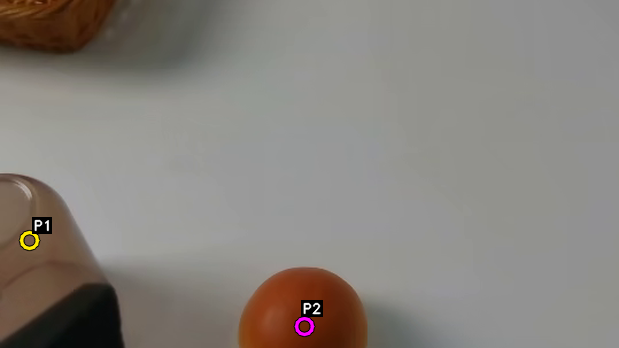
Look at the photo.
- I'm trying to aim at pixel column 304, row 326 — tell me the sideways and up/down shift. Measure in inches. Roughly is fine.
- left 1 inch and down 6 inches
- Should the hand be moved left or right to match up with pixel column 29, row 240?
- left
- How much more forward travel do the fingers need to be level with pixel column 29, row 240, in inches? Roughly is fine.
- 7 inches
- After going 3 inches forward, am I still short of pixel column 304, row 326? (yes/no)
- yes
